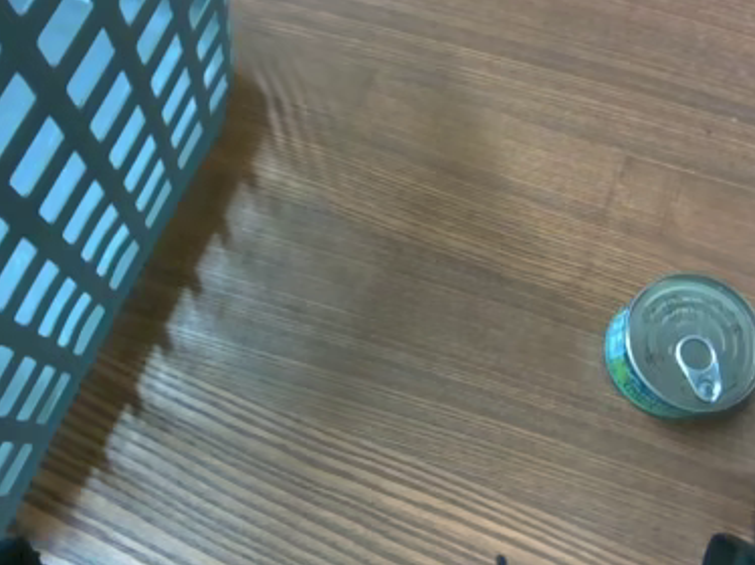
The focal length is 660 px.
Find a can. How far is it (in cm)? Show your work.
Pixel: (683, 335)
Edge pixels: (634, 404), (741, 297)
Span in the image = √((741 − 634)² + (404 − 297)²) = 151 px
Actual span ≈ 7.9 cm
Depth = focal length × actual span ÷ span in the image = 660 × 7.9 ÷ 151 = 34.5 cm
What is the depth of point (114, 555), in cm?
34.1
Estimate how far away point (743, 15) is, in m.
0.430
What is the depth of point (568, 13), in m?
0.428
